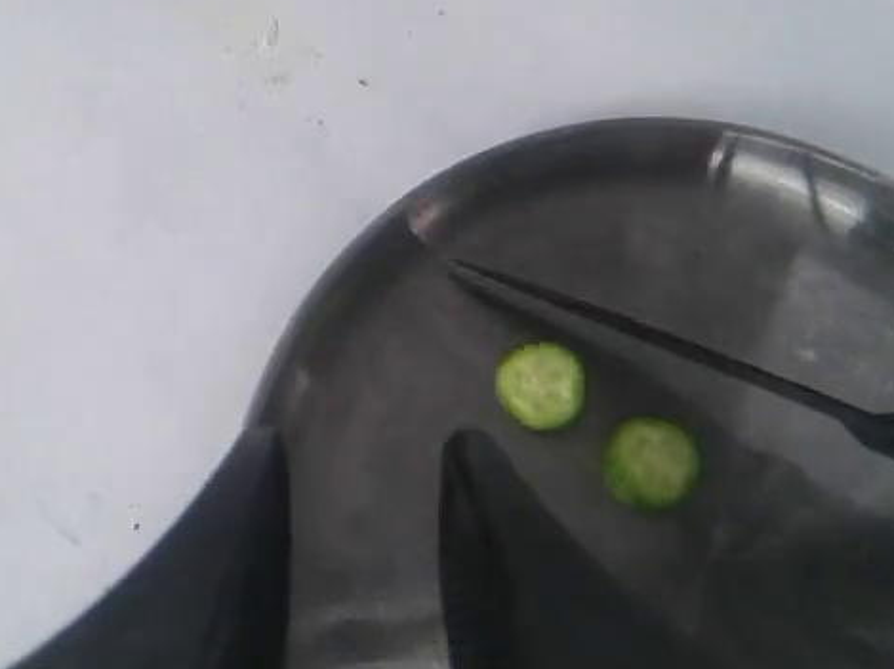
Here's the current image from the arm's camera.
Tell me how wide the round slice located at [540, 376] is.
The true width of the round slice located at [540, 376] is 2.4 cm.
